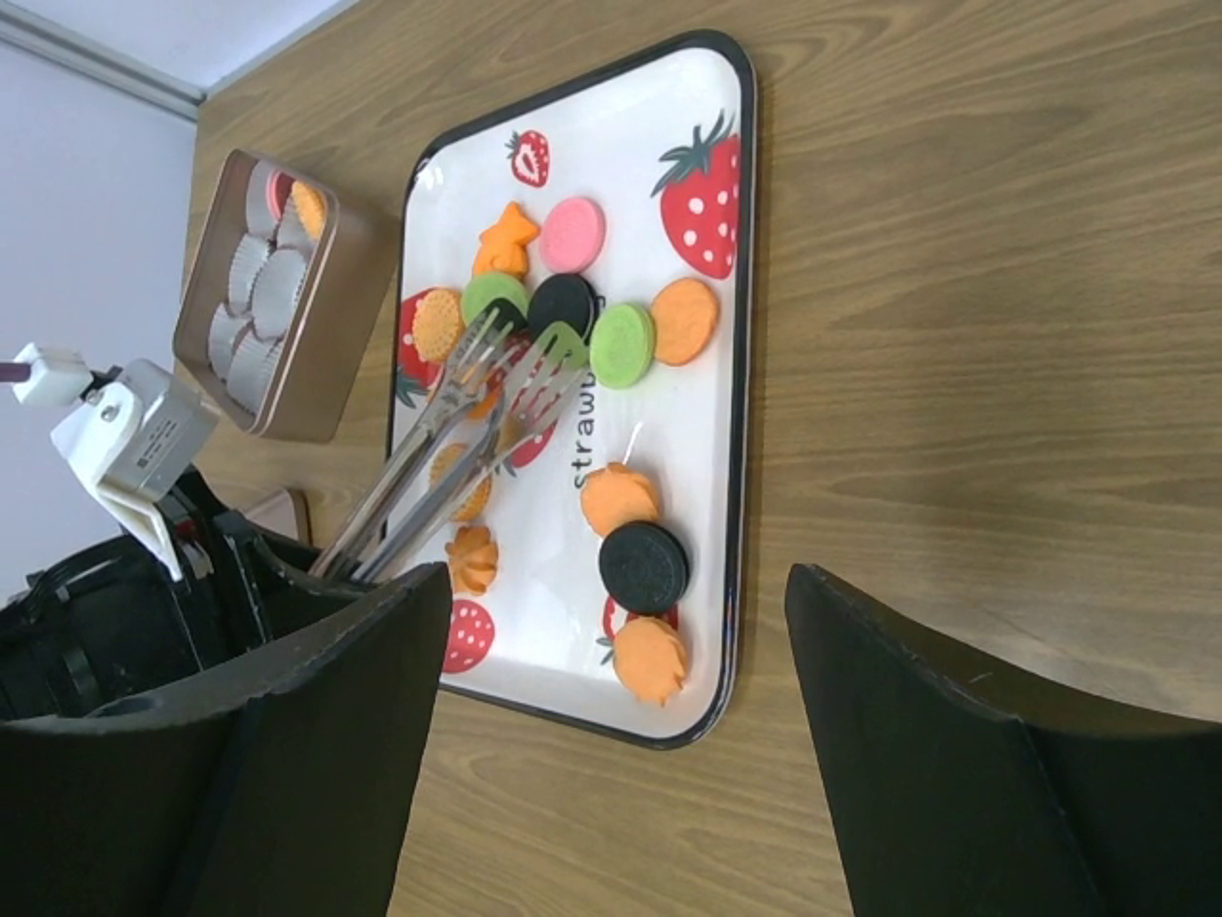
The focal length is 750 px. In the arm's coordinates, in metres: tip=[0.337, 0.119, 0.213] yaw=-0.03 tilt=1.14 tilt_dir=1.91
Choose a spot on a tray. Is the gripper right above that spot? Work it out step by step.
Tray: at (716, 438)
Going straight down, the gripper lands at: (914, 550)
Error right in the picture ≈ -0.088 m
Error up in the picture ≈ 0.054 m
Picture right, in the arm's axes = (cos(yaw), sin(yaw)) = (cos(-0.03), sin(-0.03)) = (1.000, -0.030)
Picture up, in the arm's axes = (-sin(yaw), cos(yaw)) = (0.030, 1.000)
Move = error right · picture right + error up · picture up = -0.088 · (1.000, -0.030) + 0.054 · (0.030, 1.000) = (-0.086, 0.057) m
Goal = tip + move = (0.337, 0.119) + (-0.086, 0.057) = (0.251, 0.176) m
Distance to move = √((-0.086)² + 0.057²) = 0.103 m
Lined up (within 0.02 m)? 0.103 ≥ 0.02, so no
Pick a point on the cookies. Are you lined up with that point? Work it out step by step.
Cookies: at (621, 346)
Going straight down, the gripper lands at: (914, 550)
Error right in the picture ≈ -0.138 m
Error up in the picture ≈ 0.106 m
Picture right, in the arm's axes = (cos(yaw), sin(yaw)) = (cos(-0.03), sin(-0.03)) = (1.000, -0.030)
Picture up, in the arm's axes = (-sin(yaw), cos(yaw)) = (0.030, 1.000)
Move = error right · picture right + error up · picture up = -0.138 · (1.000, -0.030) + 0.106 · (0.030, 1.000) = (-0.135, 0.110) m
Goal = tip + move = (0.337, 0.119) + (-0.135, 0.110) = (0.202, 0.229) m
Distance to move = √((-0.135)² + 0.110²) = 0.174 m
Lined up (within 0.02 m)? 0.174 ≥ 0.02, so no
